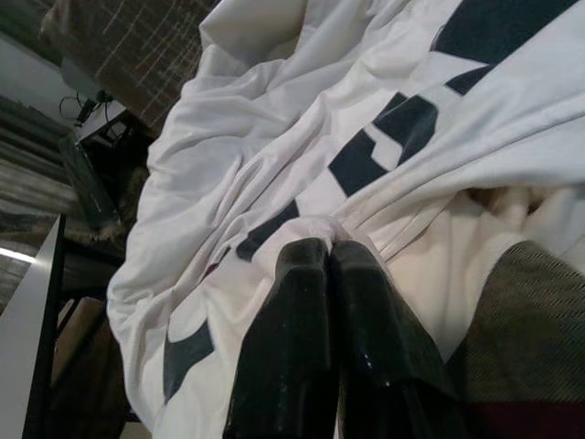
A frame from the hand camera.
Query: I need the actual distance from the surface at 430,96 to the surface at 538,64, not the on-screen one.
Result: 51 millimeters
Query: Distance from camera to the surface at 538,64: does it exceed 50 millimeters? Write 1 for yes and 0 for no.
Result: 1
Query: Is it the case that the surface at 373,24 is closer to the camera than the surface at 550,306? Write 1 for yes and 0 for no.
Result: 0
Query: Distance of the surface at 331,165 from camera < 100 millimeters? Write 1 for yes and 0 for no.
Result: 0
